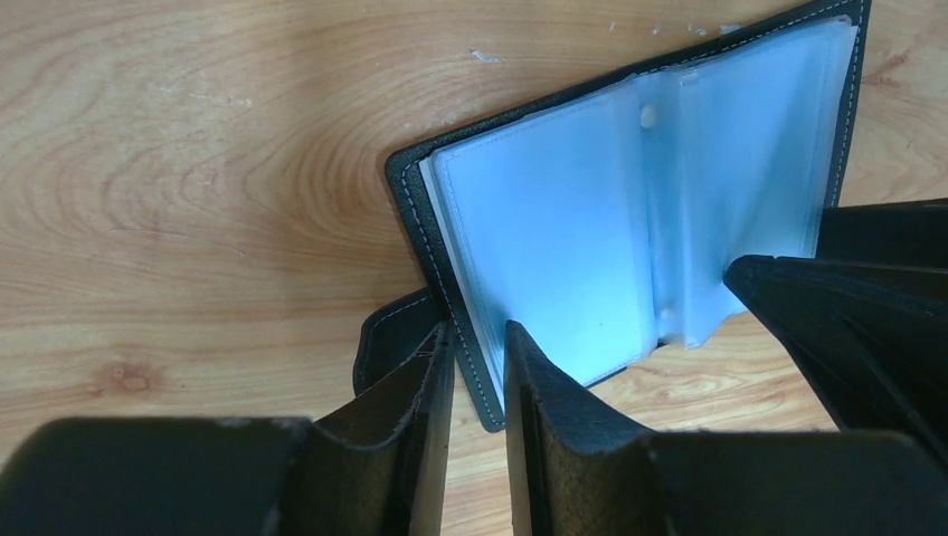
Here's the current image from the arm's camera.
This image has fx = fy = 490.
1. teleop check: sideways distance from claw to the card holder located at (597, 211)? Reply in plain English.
Roughly 3.6 cm to the right for the card holder located at (597, 211).
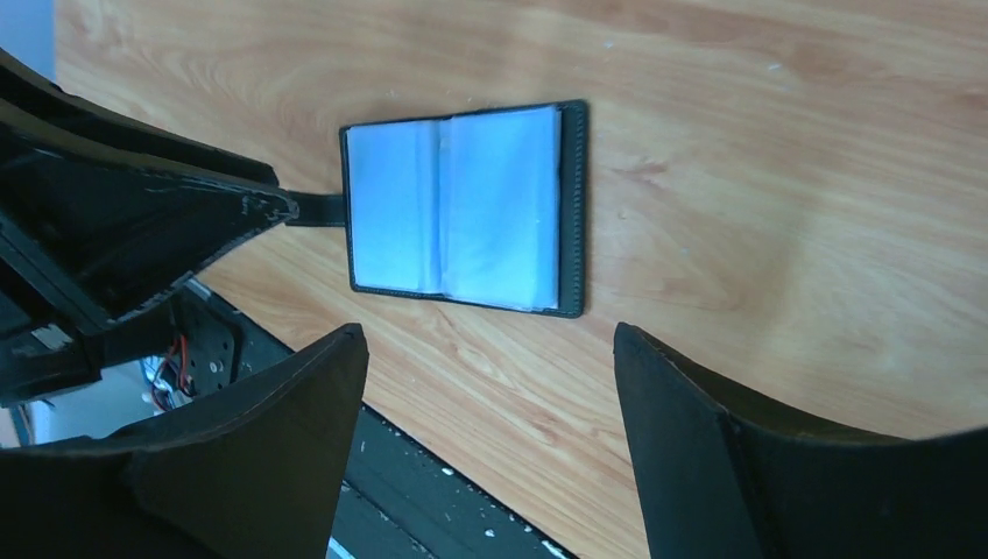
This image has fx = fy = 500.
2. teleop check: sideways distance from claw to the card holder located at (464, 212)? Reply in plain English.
Roughly 0.8 cm to the left for the card holder located at (464, 212).
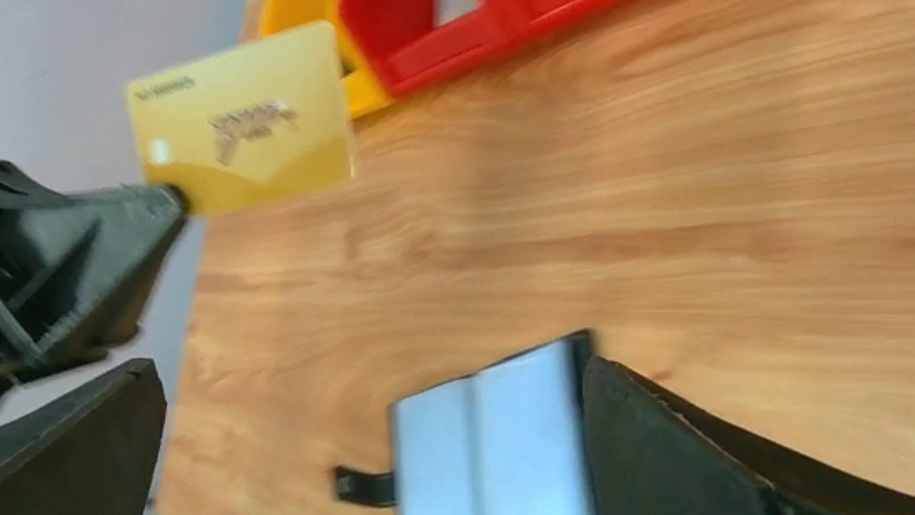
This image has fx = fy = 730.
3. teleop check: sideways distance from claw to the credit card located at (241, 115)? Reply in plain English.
Roughly 3.9 cm to the left for the credit card located at (241, 115).
